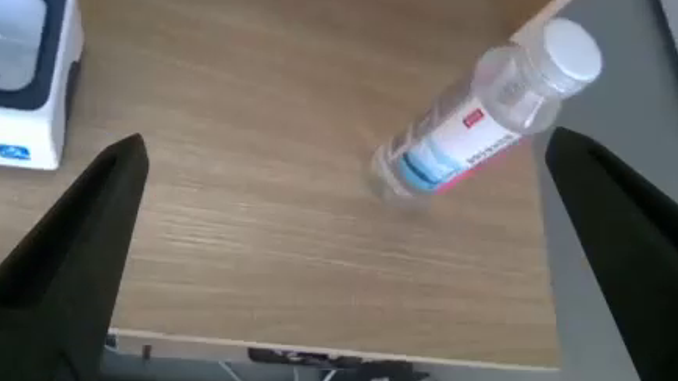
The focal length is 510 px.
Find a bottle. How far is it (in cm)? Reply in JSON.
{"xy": [499, 106], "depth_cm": 30.2}
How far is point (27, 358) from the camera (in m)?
0.066
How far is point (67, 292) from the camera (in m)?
0.078
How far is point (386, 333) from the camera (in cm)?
41.0
